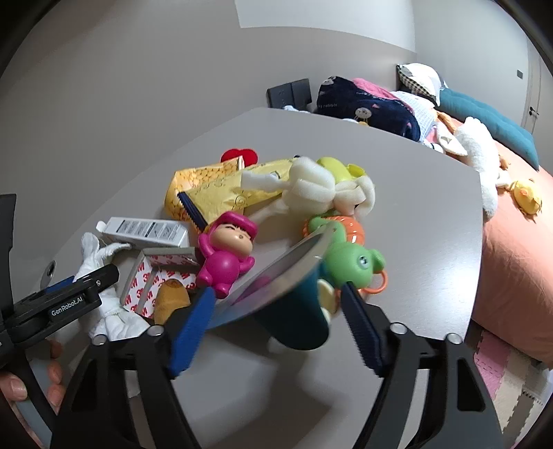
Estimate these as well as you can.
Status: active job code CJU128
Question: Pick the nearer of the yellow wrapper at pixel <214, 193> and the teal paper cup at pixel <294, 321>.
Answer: The teal paper cup

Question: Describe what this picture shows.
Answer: A pile of colourful toys, wrappers and other small items sits on a grey table, with black gripper jaws in front and folded cloth in the background.

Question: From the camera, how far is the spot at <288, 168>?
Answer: 20.9 centimeters

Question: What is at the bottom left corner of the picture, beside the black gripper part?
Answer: A person's fingers

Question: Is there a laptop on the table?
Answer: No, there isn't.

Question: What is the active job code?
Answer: The active job code is CJU128.

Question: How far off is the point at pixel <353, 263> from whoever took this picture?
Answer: 12.0 centimeters

